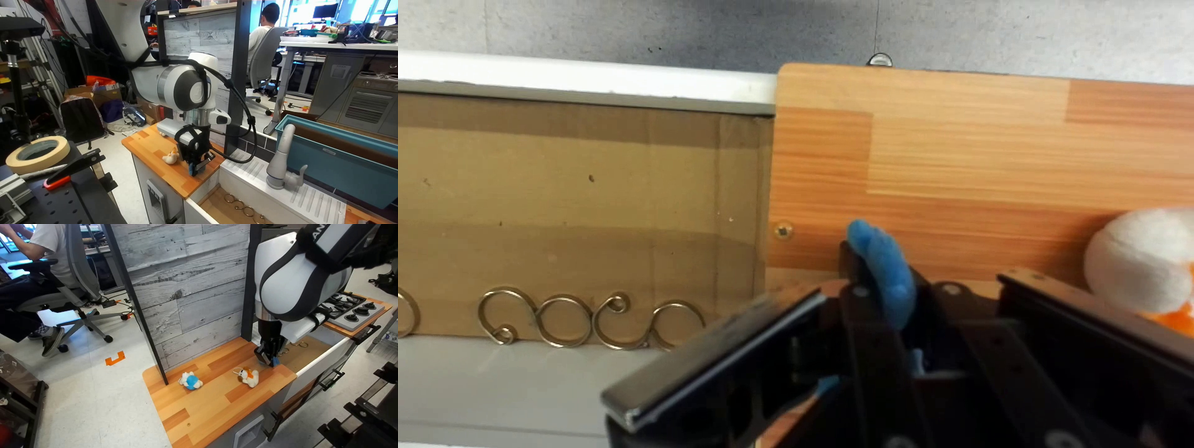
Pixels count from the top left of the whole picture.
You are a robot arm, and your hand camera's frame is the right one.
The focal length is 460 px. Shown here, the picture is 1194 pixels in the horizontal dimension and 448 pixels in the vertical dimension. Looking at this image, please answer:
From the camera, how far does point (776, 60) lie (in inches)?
28.80

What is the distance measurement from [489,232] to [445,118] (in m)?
0.067

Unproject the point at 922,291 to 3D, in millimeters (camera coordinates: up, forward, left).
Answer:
(-19, 132, -37)

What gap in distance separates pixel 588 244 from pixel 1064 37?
2.507 feet

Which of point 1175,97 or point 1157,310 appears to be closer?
point 1157,310

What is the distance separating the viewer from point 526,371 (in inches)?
10.18

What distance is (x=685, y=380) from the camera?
86mm

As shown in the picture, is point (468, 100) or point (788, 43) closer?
point (468, 100)

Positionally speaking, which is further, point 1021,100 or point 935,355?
point 1021,100

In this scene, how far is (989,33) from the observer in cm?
71.6

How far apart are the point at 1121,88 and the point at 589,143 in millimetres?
253

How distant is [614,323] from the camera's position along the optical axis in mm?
288

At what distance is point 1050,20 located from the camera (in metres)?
0.711

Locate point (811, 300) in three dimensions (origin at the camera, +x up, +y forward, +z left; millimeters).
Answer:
(-20, 118, -4)

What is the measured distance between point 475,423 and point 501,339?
9.0 centimetres

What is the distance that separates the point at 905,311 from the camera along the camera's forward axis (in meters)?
0.133

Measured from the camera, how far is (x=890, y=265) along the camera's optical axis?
14.0 cm
